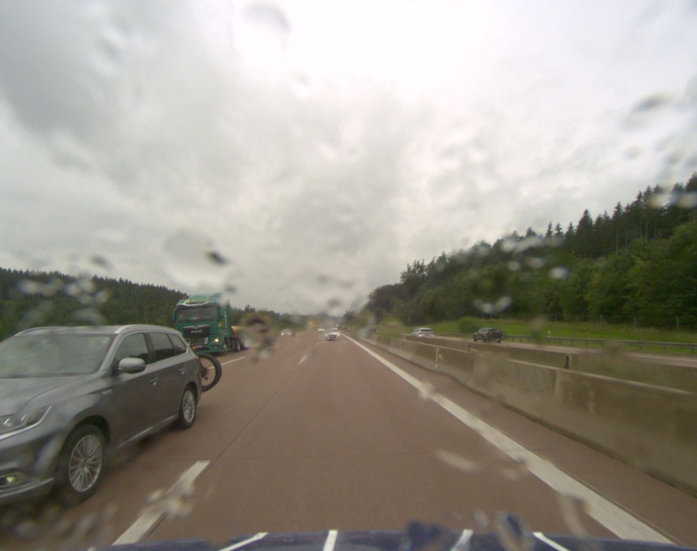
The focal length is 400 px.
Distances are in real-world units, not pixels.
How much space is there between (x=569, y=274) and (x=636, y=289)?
19.7m

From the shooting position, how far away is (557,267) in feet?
242

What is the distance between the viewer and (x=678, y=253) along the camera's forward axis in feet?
139

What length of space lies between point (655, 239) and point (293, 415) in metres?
52.0

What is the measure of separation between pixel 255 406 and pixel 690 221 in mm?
61286

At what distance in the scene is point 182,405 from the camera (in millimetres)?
5849

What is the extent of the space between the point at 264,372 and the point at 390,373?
487cm

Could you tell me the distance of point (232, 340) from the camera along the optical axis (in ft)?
83.3

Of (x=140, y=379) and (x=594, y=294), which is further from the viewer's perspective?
(x=594, y=294)

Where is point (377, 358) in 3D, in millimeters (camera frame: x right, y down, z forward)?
(1301, 3992, 18665)

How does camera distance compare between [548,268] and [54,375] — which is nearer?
[54,375]

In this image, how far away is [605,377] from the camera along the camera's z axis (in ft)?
26.4

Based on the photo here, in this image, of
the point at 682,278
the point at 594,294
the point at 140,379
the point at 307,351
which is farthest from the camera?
the point at 594,294

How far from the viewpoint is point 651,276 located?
1755 inches

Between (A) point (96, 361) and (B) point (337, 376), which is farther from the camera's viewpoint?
(B) point (337, 376)

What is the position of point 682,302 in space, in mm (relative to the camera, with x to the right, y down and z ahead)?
(33098, 2878, 41073)

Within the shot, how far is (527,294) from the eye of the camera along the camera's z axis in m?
77.3

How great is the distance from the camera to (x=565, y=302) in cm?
5906

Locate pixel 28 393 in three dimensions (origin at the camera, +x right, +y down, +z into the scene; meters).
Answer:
(-3.21, 1.17, 3.75)

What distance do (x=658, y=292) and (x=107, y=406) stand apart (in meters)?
52.1

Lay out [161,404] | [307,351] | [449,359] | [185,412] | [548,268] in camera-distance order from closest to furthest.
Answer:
1. [161,404]
2. [185,412]
3. [449,359]
4. [307,351]
5. [548,268]

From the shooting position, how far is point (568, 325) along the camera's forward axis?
2040 inches

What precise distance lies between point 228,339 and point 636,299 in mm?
46852
